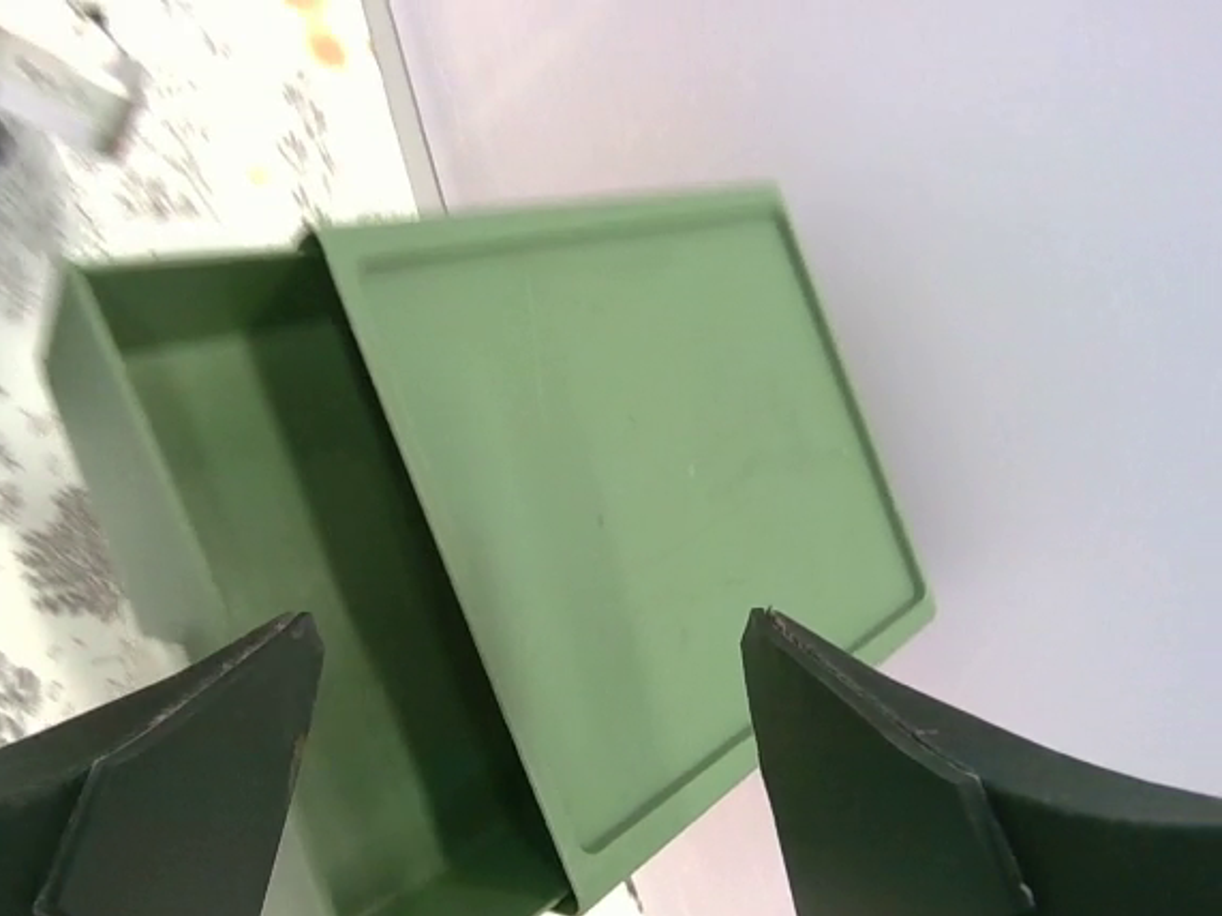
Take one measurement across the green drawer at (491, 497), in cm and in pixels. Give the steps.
Physical span: about 18.1 cm
Opposite edges: (389, 226), (632, 871)
Apparent span = sqrt((632 - 389)^2 + (871 - 226)^2) = 689 px
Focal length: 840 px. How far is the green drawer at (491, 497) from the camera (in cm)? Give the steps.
Distance = focal length * physical span / apparent span = 840 * 18.1 / 689 = 22.1 cm
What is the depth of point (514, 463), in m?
0.230
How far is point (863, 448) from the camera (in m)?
0.325
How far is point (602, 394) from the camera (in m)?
0.255
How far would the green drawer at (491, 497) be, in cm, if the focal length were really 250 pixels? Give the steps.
Distance = focal length * physical span / apparent span = 250 * 18.1 / 689 = 6.6 cm
